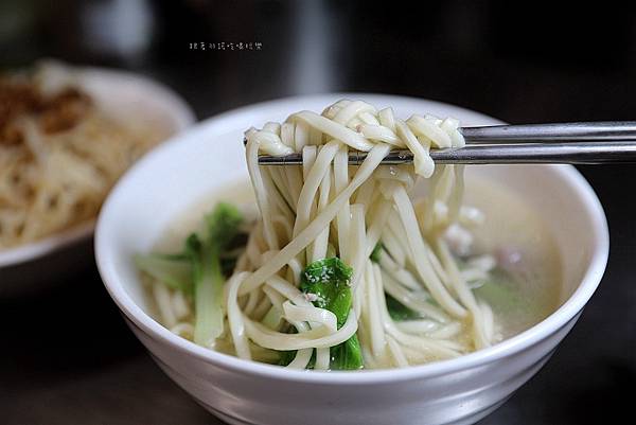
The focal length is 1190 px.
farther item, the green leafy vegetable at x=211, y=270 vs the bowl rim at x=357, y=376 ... The green leafy vegetable.
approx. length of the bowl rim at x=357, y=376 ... 16 cm.
